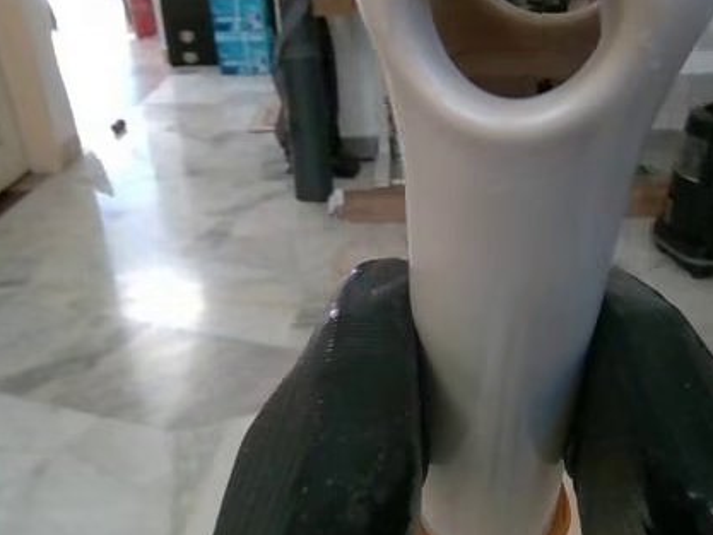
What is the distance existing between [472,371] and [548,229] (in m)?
0.02

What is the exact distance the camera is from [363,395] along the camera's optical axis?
0.07m

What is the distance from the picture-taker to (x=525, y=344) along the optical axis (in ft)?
0.23

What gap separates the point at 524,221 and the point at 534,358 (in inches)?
0.69

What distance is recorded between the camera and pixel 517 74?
0.218 ft

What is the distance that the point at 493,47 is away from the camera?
0.221 feet

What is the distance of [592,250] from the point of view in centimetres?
6.5

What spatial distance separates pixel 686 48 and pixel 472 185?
22mm

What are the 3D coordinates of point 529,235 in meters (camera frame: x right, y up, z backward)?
(0.016, 0.003, -0.062)

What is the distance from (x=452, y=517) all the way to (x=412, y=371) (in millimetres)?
35

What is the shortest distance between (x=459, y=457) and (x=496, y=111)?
46 millimetres

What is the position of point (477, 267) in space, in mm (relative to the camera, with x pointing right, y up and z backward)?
(12, 0, -66)

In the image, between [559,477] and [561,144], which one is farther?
[559,477]

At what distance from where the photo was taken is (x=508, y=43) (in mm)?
67

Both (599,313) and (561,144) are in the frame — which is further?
(599,313)

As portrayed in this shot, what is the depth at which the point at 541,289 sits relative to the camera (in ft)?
0.22

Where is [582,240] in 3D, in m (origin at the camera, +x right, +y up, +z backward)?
(0.021, 0.003, -0.064)

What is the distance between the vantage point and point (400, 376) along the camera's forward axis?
0.230 ft

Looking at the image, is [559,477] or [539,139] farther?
[559,477]

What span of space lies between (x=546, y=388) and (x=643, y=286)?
0.02 meters

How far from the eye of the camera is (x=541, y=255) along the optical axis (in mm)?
64
